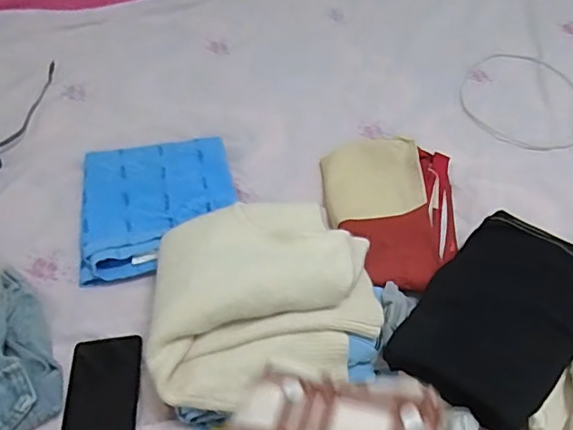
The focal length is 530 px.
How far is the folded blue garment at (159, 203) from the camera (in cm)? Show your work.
Edge pixels: (81, 200), (238, 199)
Real size ≈ 21.6 cm
Size in pixels = √((238 - 81)² + (200 - 199)²) = 157 px
Distance = focal length × real size / size in pixels = 530 × 21.6 / 157 = 72.9 cm
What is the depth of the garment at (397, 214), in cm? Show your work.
Edge pixels: (403, 138), (403, 290)
Real size ≈ 21.2 cm
Size in pixels = 290 - 138 = 152 px
Distance = focal length × real size / size in pixels = 530 × 21.2 / 152 = 73.9 cm
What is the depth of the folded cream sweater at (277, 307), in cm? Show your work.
Edge pixels: (152, 311), (383, 311)
Real size ≈ 25.3 cm
Size in pixels = 383 - 152 = 231 px
Distance = focal length × real size / size in pixels = 530 × 25.3 / 231 = 58.0 cm
